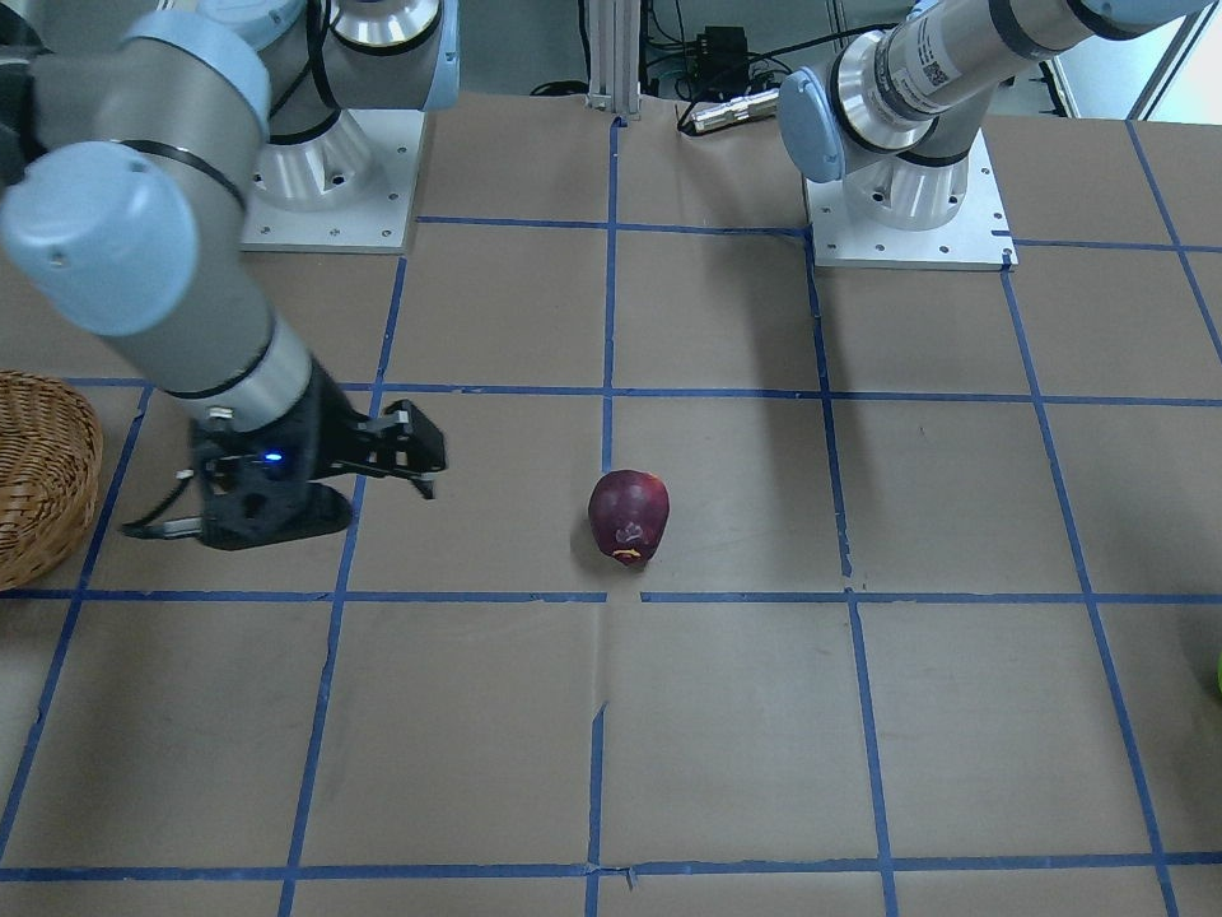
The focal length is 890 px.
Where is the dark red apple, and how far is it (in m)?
(626, 508), 0.828 m
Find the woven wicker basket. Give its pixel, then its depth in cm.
(24, 452), 88.5 cm
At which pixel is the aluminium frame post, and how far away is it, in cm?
(612, 26), 108.9 cm
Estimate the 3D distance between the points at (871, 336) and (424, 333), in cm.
51.1
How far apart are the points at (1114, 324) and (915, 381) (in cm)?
26.4
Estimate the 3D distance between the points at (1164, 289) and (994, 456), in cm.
35.6
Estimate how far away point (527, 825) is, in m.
0.748
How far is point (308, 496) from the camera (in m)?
0.501
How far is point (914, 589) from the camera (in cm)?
87.2
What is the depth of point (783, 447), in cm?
94.7
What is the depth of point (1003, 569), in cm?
89.2
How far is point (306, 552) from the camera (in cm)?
86.2
